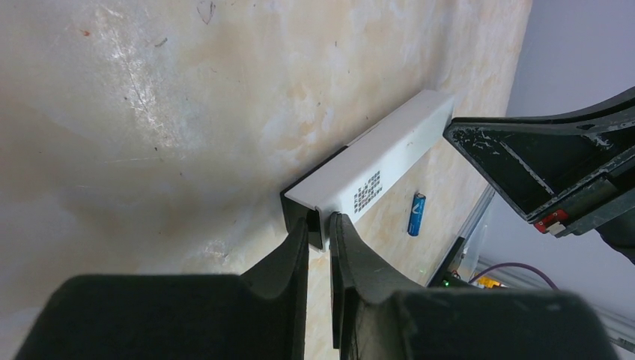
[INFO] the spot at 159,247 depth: 4 in
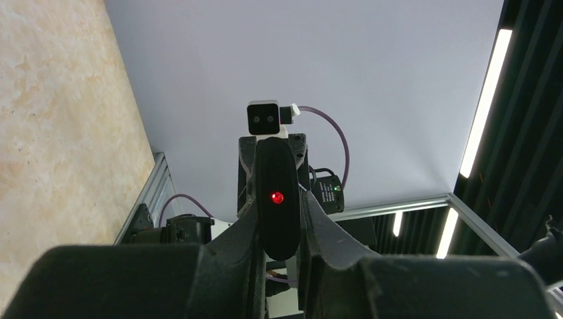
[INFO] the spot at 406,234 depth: 151 in
